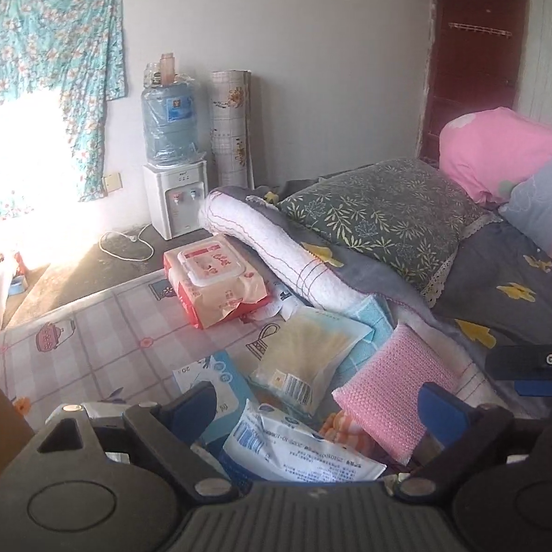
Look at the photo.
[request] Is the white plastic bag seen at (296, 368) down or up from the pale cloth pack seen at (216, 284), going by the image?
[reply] Down.
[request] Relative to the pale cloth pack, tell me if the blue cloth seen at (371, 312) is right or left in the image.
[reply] Right.
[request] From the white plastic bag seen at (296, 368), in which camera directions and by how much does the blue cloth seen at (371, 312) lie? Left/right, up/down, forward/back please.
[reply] Right 8.0 cm, up 5.9 cm, forward 1.3 cm.
